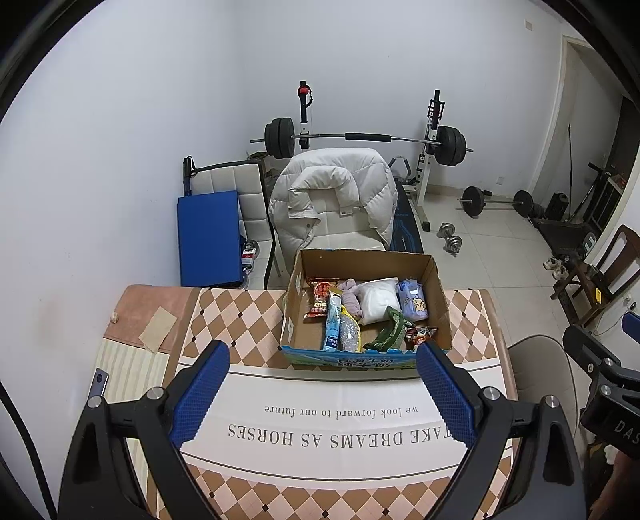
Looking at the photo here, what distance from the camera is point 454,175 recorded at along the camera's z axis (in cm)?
202.8

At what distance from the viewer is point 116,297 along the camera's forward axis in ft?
2.048

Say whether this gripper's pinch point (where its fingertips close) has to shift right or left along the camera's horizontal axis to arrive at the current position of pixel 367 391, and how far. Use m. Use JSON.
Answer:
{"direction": "right", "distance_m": 0.098}

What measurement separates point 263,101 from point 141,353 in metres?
1.882

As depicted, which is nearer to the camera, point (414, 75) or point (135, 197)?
point (135, 197)

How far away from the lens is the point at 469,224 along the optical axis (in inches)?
75.65

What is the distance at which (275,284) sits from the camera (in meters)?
1.466

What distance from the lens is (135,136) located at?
1.955 feet

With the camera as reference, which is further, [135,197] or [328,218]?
[328,218]

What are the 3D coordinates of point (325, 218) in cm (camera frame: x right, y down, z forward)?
(1.7, -25.6, 115.5)

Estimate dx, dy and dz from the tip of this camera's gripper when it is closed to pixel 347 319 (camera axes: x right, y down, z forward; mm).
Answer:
(56, 71, 411)

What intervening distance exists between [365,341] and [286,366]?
0.612 feet

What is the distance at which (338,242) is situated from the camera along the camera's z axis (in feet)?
3.888

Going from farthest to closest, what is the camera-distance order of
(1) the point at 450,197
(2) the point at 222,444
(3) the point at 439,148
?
(1) the point at 450,197, (3) the point at 439,148, (2) the point at 222,444

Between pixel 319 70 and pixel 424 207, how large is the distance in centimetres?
148.9

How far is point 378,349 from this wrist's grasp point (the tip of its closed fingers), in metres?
0.394

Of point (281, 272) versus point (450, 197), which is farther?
point (450, 197)

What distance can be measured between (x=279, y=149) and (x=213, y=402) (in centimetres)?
158.9

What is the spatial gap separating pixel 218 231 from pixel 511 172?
2.737 meters

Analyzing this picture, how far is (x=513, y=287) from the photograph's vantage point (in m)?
1.459

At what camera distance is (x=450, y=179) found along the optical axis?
2070mm

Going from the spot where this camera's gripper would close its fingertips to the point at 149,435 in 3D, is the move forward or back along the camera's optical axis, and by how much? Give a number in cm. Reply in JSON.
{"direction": "back", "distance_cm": 8.1}

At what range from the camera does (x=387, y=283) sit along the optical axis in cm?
57.7

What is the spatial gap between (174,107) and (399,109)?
161.9 centimetres

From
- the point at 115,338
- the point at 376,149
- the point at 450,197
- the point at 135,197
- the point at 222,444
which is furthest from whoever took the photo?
the point at 450,197

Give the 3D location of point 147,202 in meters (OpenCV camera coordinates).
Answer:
(-0.682, -0.274, 0.757)

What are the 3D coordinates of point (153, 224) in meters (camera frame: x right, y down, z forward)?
(-0.679, -0.193, 0.813)
